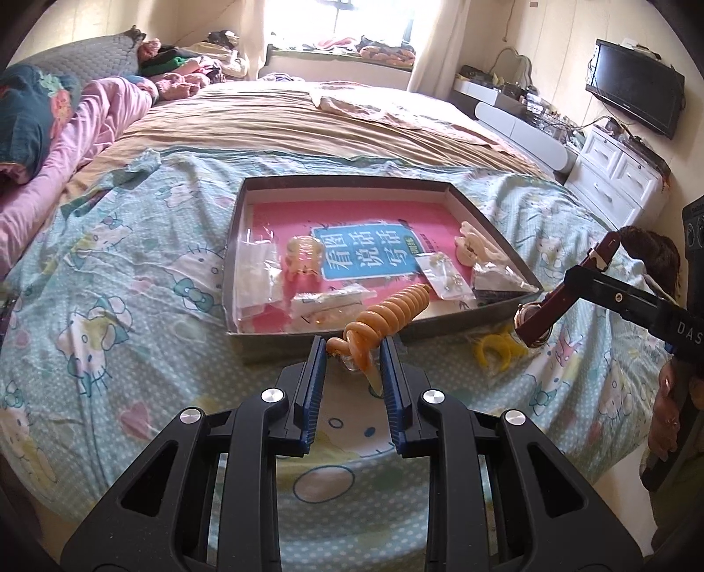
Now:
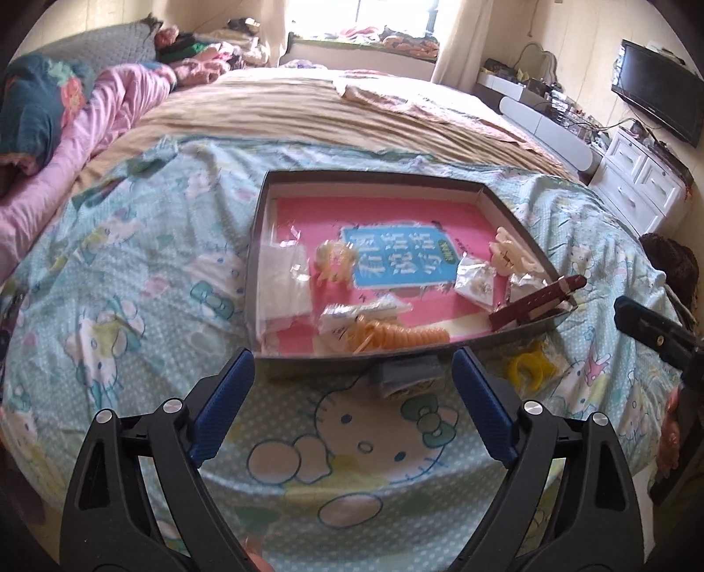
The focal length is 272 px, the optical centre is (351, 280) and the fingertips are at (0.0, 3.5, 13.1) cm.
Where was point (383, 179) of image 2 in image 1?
[353, 183]
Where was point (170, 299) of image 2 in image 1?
[155, 295]
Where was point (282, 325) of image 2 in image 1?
[256, 312]
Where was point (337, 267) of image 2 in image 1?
[306, 260]
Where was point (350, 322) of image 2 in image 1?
[318, 308]
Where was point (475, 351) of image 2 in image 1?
[442, 334]
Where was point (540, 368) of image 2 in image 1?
[508, 348]
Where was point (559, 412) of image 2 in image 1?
[530, 391]
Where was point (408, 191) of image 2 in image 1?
[377, 193]
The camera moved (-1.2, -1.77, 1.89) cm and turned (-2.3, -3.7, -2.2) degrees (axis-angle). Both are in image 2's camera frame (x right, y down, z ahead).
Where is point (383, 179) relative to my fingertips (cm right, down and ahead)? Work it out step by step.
Same point in image 1: (353, 183)
Lens distortion: small
Corrected for the turn = (353, 183) rotated by (2.3, 3.7, 2.2) degrees = (375, 171)
Disparity in x = 375 − 383 = -8 px, too small to triangulate
Estimated depth ≈ 32.3 cm
Right of the camera ≈ 4.0 cm
Down from the camera ≈ -12.7 cm
Offset = (right, down, depth) − fingertips = (4.0, -12.7, 32.3) − (0.0, 3.5, 13.1) = (4.0, -16.2, 19.2) cm
If I closed now, would that point be between the fingertips? no
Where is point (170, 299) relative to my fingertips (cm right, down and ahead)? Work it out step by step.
Same point in image 1: (155, 295)
Lens distortion: too large to triangulate
Estimated depth ≈ 19.9 cm
Right of the camera ≈ -15.9 cm
Down from the camera ≈ 1.6 cm
Offset = (right, down, depth) − fingertips = (-15.9, 1.6, 19.9) − (0.0, 3.5, 13.1) = (-15.9, -1.9, 6.8) cm
If I closed now, would that point be between the fingertips? no
